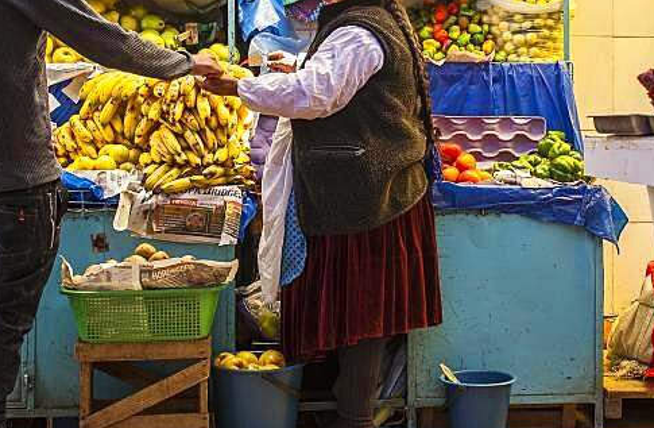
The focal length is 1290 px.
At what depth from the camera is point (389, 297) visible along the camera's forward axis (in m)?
5.34

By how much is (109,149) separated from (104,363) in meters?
0.98

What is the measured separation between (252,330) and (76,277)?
91 cm

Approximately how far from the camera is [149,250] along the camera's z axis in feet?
18.0

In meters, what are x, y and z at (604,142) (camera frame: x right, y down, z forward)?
(0.79, -0.20, 3.65)

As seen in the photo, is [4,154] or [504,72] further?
[504,72]

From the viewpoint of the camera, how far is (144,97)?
5.87 m

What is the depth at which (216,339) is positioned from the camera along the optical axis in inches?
223

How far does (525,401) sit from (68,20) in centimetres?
255

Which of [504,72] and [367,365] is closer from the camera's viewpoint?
[367,365]

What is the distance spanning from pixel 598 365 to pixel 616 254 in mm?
1567

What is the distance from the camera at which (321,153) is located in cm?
517

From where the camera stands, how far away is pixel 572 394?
571 centimetres

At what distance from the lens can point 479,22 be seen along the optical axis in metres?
6.75

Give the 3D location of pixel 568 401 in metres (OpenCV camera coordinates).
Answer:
(1.06, 0.83, 5.70)

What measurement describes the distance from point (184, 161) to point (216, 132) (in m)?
0.21

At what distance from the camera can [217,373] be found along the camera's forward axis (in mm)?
5375

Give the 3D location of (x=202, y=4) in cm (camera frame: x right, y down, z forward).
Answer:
(-64, -108, 670)

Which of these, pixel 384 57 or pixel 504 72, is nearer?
pixel 384 57

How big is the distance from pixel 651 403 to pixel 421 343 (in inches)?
52.2

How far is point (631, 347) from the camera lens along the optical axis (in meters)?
6.13
